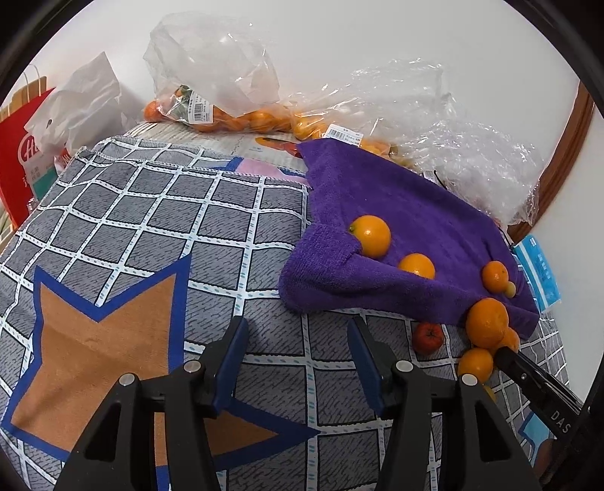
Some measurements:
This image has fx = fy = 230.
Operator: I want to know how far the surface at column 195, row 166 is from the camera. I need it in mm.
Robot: 205
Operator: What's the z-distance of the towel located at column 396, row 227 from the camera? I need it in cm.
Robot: 23.0
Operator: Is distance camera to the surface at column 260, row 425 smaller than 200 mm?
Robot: Yep.
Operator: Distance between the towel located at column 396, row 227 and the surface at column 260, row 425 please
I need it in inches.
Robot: 8.6
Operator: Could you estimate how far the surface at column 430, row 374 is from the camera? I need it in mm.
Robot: 133
